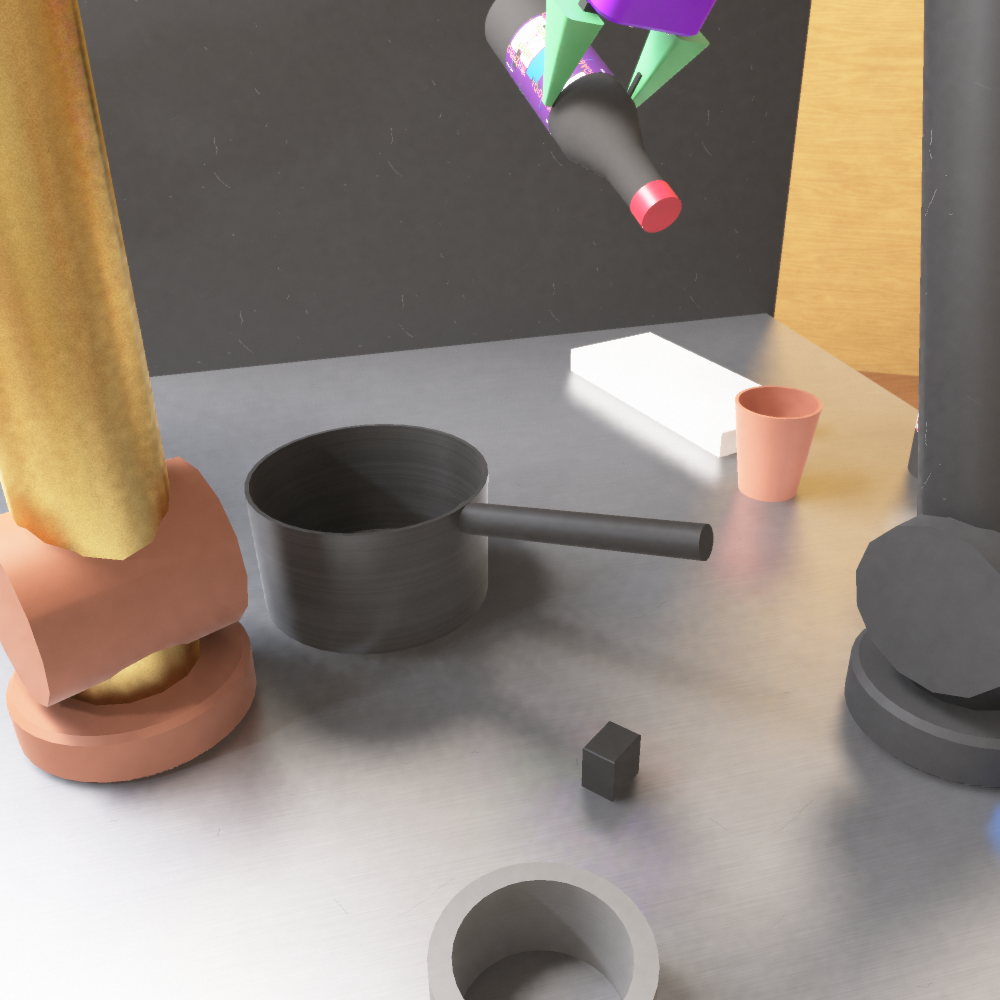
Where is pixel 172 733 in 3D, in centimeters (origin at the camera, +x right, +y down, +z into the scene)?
(-18.7, 13.3, 56.8)

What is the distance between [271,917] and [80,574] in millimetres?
202

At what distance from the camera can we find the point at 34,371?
47.8cm

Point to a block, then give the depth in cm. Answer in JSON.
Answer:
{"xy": [610, 760], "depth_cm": 54.1}

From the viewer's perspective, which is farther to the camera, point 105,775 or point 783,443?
point 783,443

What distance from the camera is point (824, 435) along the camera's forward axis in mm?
964

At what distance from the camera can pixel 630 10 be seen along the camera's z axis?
2.084ft

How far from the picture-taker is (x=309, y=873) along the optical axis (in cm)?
51.4

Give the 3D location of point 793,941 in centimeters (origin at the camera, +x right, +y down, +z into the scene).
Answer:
(14.0, 21.0, 47.4)

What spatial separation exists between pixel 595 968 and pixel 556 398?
0.676 meters

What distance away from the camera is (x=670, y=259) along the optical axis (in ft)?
4.009

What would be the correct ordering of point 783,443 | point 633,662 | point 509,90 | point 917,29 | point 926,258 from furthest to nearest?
point 917,29, point 509,90, point 783,443, point 633,662, point 926,258

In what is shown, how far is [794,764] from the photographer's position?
1.892 feet

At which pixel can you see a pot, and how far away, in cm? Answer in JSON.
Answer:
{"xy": [409, 563], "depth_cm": 64.6}

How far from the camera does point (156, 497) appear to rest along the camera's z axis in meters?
0.549

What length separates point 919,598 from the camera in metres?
0.542

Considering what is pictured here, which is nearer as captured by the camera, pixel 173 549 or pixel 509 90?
pixel 173 549

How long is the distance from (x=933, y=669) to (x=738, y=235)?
802 millimetres

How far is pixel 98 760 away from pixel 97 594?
0.102 m
